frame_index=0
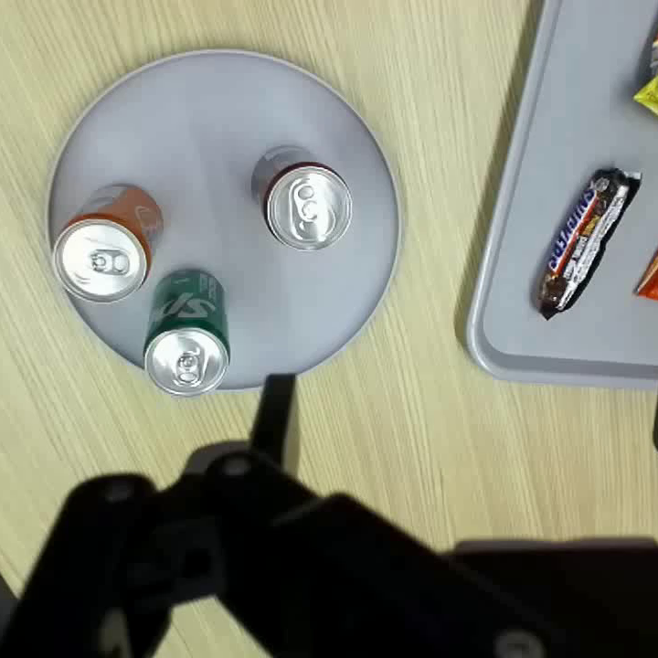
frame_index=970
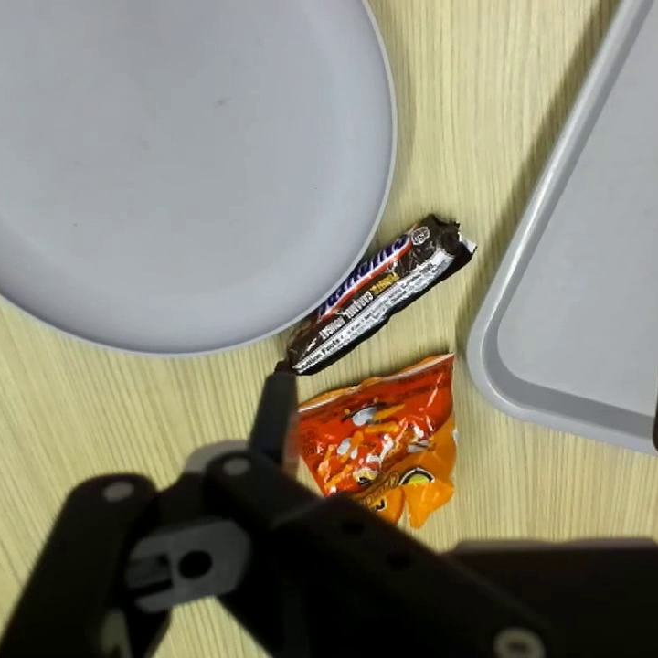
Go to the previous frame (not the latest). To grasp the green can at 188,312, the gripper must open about 5.0 cm.
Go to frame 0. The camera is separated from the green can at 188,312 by 44.8 cm.
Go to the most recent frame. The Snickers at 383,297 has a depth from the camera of 37.9 cm.
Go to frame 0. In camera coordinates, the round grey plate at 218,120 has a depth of 48.6 cm.
